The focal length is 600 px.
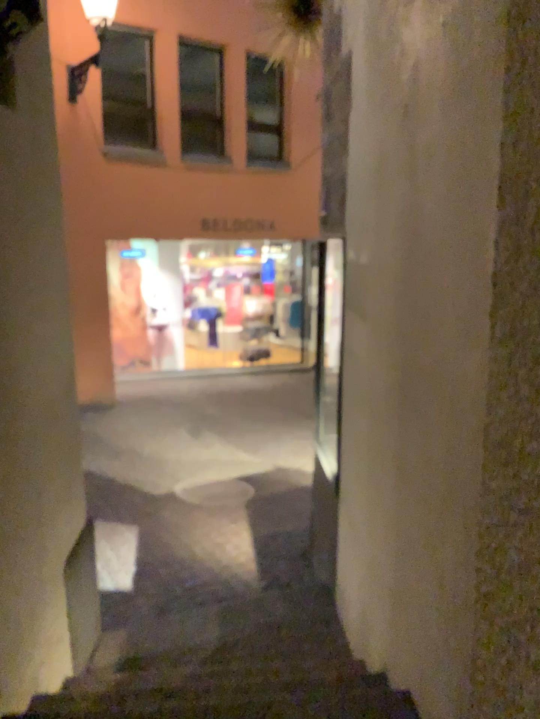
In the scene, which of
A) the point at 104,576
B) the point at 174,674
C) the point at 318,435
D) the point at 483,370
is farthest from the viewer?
the point at 318,435

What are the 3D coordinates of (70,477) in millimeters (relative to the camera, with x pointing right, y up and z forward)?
(-865, -549, 2635)

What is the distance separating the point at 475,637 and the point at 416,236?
1.11 meters

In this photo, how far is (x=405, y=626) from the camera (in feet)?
6.63

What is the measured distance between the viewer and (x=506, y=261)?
1168 millimetres

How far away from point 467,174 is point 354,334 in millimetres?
1461

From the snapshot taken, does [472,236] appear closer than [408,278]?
Yes

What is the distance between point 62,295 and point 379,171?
139 cm

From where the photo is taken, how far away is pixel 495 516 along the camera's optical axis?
1274 millimetres

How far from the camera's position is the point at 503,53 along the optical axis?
117 cm

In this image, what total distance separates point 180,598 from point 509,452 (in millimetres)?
2855

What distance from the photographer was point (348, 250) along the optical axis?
9.08ft

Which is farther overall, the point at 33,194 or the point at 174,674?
the point at 174,674

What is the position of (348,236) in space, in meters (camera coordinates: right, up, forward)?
(0.36, 0.53, 2.75)

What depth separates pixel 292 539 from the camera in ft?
14.8

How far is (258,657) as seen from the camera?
2873 millimetres

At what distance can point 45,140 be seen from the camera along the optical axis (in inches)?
91.7

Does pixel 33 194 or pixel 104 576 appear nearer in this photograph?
pixel 33 194

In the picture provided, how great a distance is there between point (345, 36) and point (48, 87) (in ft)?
4.75

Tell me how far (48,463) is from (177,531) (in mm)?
2436

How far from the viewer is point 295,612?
335cm

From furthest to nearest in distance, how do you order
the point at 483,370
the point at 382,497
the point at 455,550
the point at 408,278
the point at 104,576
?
the point at 104,576 > the point at 382,497 > the point at 408,278 > the point at 455,550 > the point at 483,370

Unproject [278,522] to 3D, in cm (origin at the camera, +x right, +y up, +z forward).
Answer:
(8, -137, 485)
